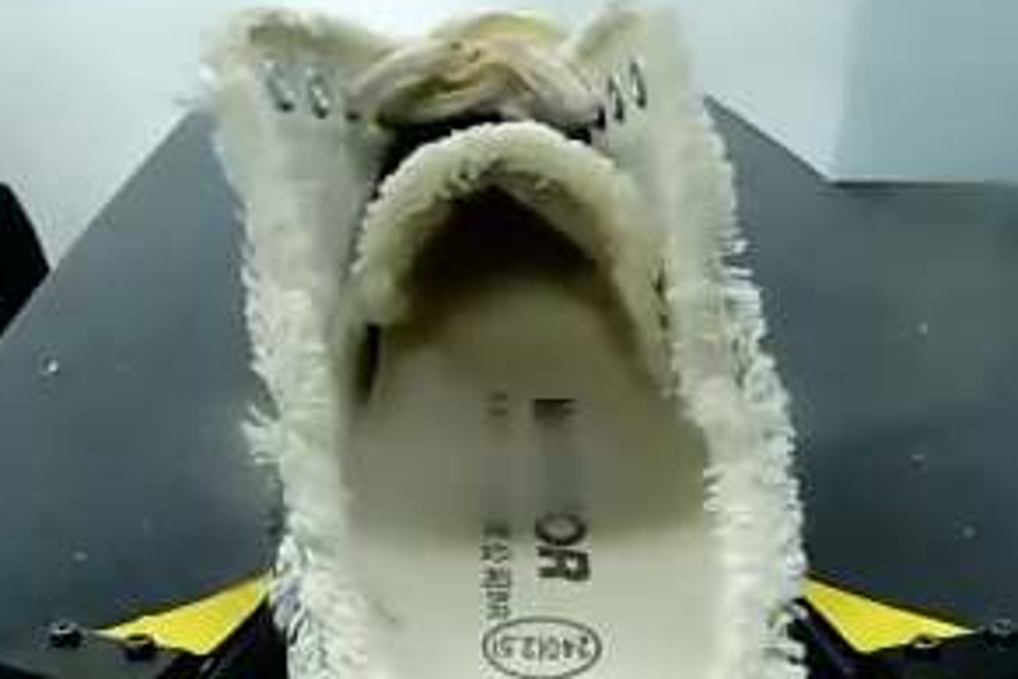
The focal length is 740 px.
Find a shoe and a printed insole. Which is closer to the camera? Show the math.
Shoe: at (522, 432), depth ≈ 13.9 cm
Printed insole: at (529, 544), depth ≈ 11.7 cm
Compare the depths: 11.7 < 13.9
Closer to the camera: printed insole
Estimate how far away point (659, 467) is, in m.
0.132
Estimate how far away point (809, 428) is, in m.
0.180
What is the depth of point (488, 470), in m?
0.131
